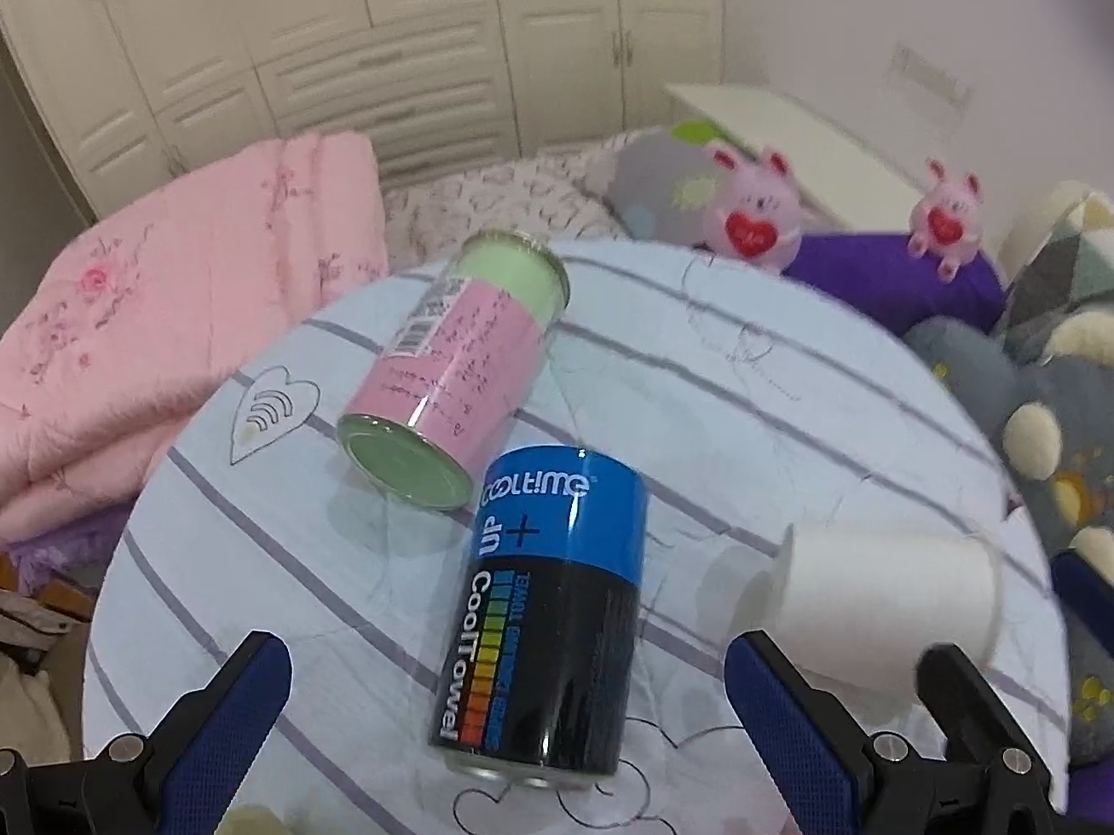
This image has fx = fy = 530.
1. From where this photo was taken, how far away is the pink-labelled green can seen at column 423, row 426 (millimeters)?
Somewhere near 197 mm.
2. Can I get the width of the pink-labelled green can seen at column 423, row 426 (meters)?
I'd say 0.064 m.
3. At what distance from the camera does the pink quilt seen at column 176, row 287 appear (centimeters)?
Estimated at 71.1 cm.
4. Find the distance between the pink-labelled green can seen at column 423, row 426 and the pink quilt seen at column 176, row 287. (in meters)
About 0.794 m, straight-line.
